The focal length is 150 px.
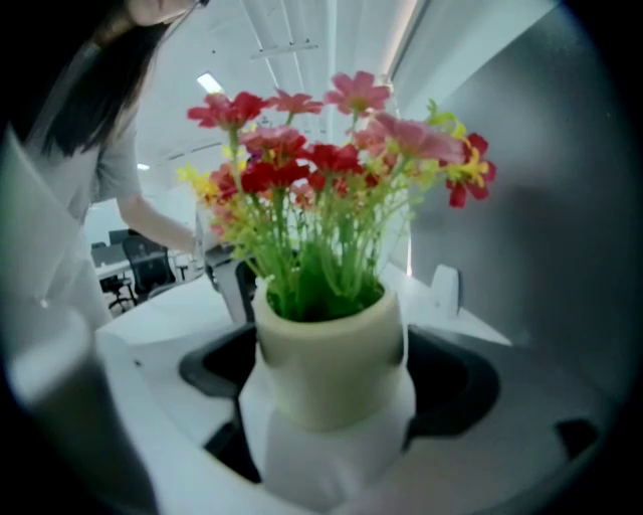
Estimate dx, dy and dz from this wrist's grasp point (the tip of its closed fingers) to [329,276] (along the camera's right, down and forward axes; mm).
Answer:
(11, -40, -14)

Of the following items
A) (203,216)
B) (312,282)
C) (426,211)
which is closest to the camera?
(312,282)

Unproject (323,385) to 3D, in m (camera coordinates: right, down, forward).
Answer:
(0.000, 0.073, 0.069)

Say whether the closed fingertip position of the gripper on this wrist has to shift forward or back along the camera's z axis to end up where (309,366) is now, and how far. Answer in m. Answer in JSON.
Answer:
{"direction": "back", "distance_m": 0.037}

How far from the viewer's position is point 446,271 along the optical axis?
0.495 ft

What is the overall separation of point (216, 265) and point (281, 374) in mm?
133

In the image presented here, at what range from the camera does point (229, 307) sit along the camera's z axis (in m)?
0.125

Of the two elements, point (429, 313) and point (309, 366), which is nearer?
point (309, 366)

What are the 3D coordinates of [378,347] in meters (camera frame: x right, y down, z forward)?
(0.031, 0.052, 0.075)

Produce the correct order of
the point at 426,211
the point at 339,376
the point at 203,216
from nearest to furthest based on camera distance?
1. the point at 339,376
2. the point at 203,216
3. the point at 426,211

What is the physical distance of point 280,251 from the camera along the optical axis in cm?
9.4

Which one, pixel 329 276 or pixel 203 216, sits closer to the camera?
pixel 329 276

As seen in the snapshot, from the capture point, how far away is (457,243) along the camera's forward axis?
139 mm

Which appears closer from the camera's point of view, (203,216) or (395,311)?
(395,311)

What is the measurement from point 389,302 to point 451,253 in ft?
0.445

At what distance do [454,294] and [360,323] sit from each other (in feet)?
0.485

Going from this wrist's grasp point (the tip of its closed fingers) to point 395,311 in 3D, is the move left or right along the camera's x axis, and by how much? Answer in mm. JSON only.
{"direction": "right", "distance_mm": 52}

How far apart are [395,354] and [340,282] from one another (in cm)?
6.1

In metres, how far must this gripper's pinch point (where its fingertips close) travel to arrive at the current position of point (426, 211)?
0.210

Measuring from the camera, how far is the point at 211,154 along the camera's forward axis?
126.65 inches

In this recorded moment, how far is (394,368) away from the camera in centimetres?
8.2

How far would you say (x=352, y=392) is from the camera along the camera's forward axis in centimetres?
7.0

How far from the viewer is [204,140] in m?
2.934

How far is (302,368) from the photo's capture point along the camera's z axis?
70 millimetres

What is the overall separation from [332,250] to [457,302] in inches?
6.73

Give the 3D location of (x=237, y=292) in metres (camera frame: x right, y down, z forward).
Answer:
(-0.083, 0.035, 0.133)

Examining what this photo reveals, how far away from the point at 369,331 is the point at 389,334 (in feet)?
0.060
